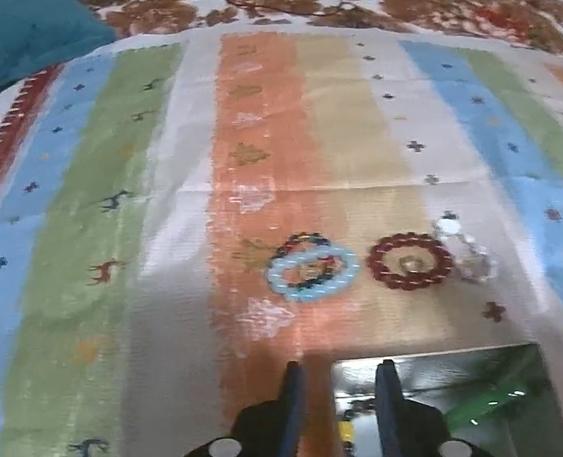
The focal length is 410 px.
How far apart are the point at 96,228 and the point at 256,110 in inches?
9.49

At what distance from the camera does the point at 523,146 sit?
46.4cm

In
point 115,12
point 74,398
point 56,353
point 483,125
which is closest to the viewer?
point 74,398

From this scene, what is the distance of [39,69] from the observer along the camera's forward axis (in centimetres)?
60.5

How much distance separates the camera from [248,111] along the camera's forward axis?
1.611 feet

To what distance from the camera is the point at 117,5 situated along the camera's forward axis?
755 mm

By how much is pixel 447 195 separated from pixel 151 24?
0.648 meters

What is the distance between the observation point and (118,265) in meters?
0.339

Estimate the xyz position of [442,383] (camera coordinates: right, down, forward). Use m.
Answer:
(0.106, 0.102, 0.239)

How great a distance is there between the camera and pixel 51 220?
37.9 cm

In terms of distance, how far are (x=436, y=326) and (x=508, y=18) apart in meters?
0.877

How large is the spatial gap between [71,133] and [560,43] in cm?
104.9

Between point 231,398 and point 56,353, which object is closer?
point 231,398

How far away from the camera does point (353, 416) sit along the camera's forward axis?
248 mm

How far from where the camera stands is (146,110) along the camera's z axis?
501 millimetres

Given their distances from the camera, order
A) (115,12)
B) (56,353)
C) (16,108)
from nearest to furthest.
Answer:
(56,353) → (16,108) → (115,12)

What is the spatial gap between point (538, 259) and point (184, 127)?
419 mm

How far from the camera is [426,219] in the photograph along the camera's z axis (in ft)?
1.226

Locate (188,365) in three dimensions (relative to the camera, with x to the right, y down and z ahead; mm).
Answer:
(-68, 95, 272)

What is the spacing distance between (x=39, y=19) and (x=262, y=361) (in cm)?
72.5

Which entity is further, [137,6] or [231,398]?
[137,6]

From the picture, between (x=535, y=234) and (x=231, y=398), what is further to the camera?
(x=535, y=234)

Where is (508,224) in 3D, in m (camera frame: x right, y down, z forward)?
(0.230, -0.009, 0.369)
